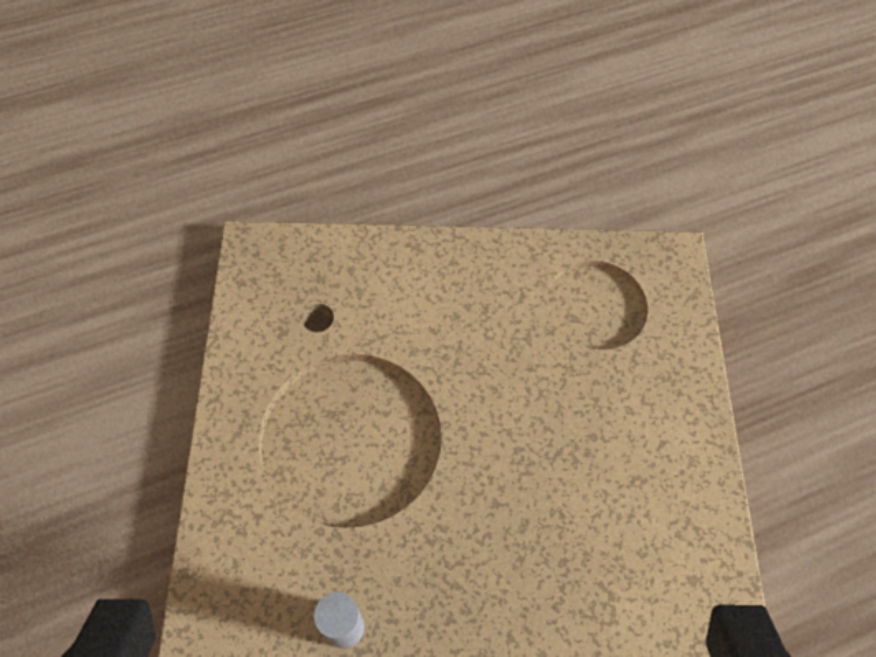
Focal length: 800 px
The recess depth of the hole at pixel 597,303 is 0.4 cm.
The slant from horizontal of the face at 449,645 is 0 degrees.
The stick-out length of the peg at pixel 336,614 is 2.4 cm.
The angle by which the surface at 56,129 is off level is 0 degrees.
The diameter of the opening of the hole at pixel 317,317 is 0.9 cm.
